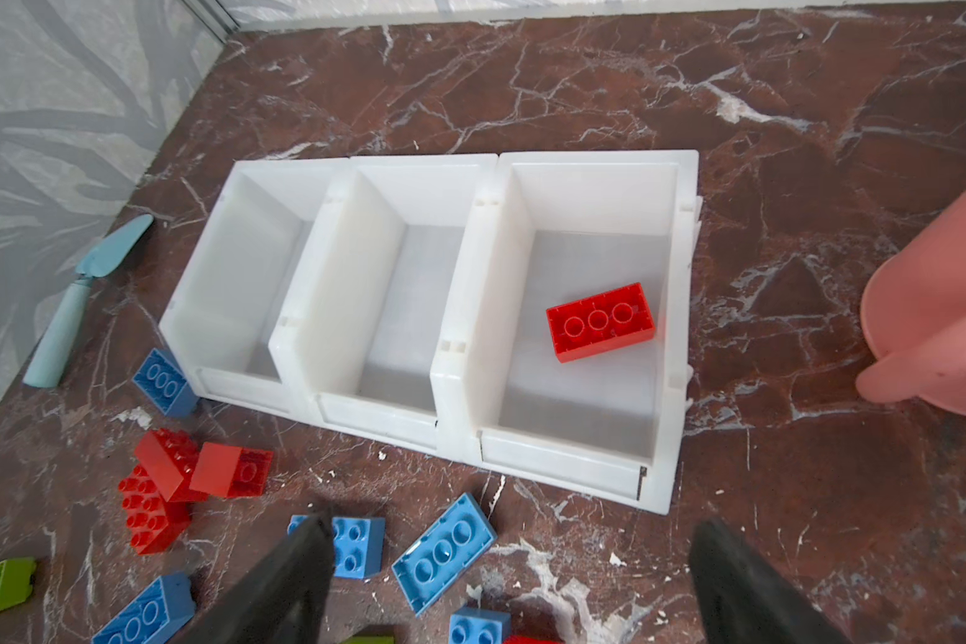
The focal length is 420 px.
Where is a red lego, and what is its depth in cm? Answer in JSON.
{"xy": [606, 321], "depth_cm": 27.6}
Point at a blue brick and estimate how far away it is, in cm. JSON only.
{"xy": [461, 534], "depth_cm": 26.9}
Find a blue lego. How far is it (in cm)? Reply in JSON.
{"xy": [159, 378], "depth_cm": 37.7}
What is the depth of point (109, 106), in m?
0.561
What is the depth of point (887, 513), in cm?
21.8
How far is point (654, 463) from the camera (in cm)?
20.6
